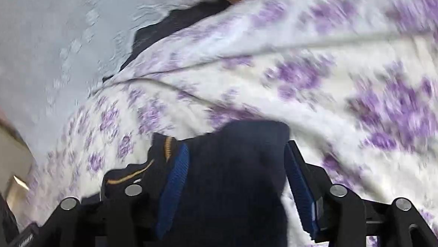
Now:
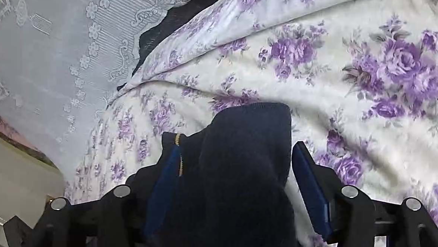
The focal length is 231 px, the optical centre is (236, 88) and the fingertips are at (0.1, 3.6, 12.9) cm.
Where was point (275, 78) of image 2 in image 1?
[278, 98]
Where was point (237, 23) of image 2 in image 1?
[246, 38]
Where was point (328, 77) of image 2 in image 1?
[330, 106]
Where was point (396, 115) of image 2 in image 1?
[388, 147]
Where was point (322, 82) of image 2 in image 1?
[324, 109]
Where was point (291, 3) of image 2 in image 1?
[304, 31]
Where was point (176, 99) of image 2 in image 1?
[168, 101]
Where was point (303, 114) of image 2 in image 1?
[302, 136]
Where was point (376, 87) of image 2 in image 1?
[373, 121]
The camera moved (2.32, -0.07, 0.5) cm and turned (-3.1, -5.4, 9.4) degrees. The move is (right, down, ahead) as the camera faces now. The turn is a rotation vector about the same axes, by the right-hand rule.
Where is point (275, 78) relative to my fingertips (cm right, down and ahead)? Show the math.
In image 1: (278, 98)
Lens distortion: small
With the camera's turn undone = (278, 98) rotated by (3.1, 5.4, -9.4) degrees = (301, 77)
Disparity in x = 301 − 275 = 26 px
Pixels from centre = 301 − 236 = 65 px
Depth = (focal length × move right − pixels from centre × move ahead) ÷ disparity = (231 × 2.32 − 65 × 0.5) ÷ 26 = (535.92 − 32.5) ÷ 26 = 503.42 ÷ 26 = 19.4 cm
Right of the camera = (x − centre x) × depth ÷ focal length = (275 − 236) × 19.4 ÷ 231 = 3.3 cm
Down from the camera = (y − centre y) × depth ÷ focal length = (78 − 88) × 19.4 ÷ 231 = -0.8 cm
From the fingertips = (right, down, depth) − fingertips = (3.3, -0.8, 19.4) − (0.1, 3.6, 12.9) = (3.2, -4.4, 6.5) cm
Between the fingers? no
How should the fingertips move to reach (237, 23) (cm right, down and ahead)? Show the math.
In image 1: (246, 38)
Lens distortion: small
With the camera's turn undone = (246, 38) rotated by (3.1, 5.4, -9.4) degrees = (259, 22)
Disparity in x = 259 − 237 = 22 px
Pixels from centre = 259 − 236 = 23 px
Depth = (focal length × move right − pixels from centre × move ahead) ÷ disparity = (231 × 2.32 − 23 × 0.5) ÷ 22 = (535.92 − 11.5) ÷ 22 = 524.42 ÷ 22 = 23.8 cm
Right of the camera ≈ 0.0 cm
Down from the camera ≈ -6.9 cm
From the fingertips = (right, down, depth) − fingertips = (0.0, -6.9, 23.8) − (0.1, 3.6, 12.9) = (-0.1, -10.5, 10.9) cm
Between the fingers? no
